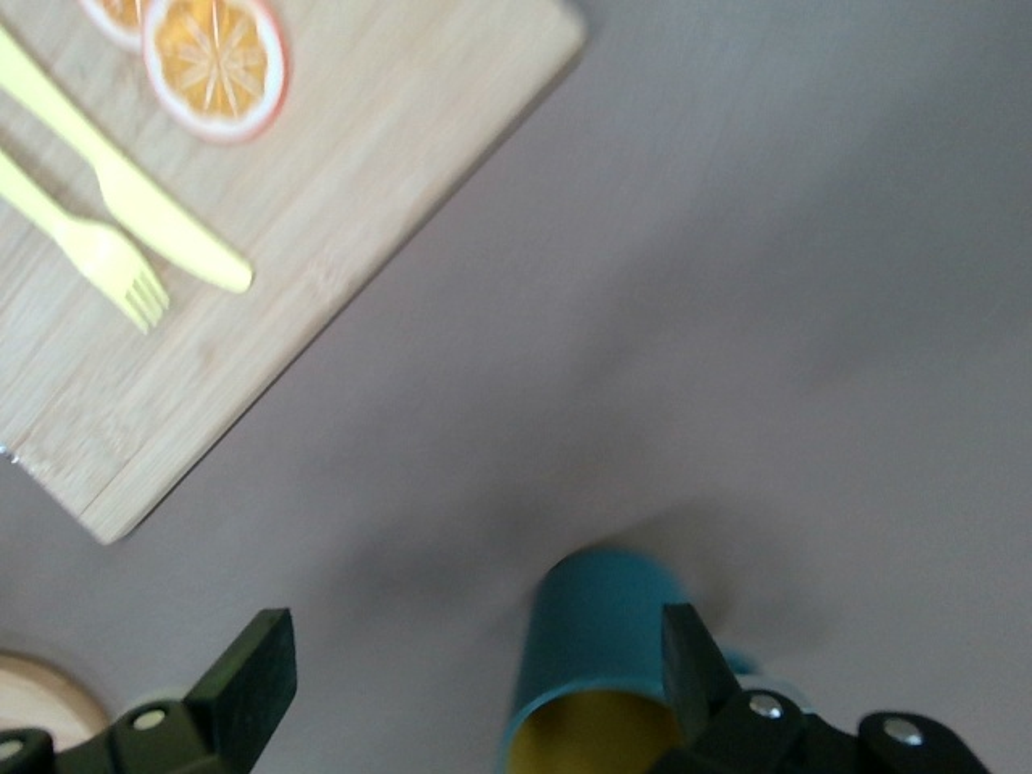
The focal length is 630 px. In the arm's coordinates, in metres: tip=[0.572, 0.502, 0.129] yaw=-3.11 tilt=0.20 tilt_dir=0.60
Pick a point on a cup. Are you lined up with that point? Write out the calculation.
Cup: at (605, 668)
Where the gripper would land: (541, 456)
Error right in the image ≈ 0.033 m
Error up in the image ≈ -0.038 m
Image right, in the arm's axes = (cos(yaw), sin(yaw)) = (cos(-3.11), sin(-3.11)) = (-1.000, -0.032)
Image up, in the arm's axes = (-sin(yaw), cos(yaw)) = (0.032, -1.000)
Move = error right × image right + error up × image up = 0.033 × (-1.000, -0.032) + (-0.038) × (0.032, -1.000) = (-0.034, 0.037) m
Target = tip + move = (0.572, 0.502) + (-0.034, 0.037) = (0.538, 0.539) m
Length of the move = √((-0.034)² + 0.037²) = 0.050 m
Lined up (within 0.02 m)? 0.050 ≥ 0.02, so no
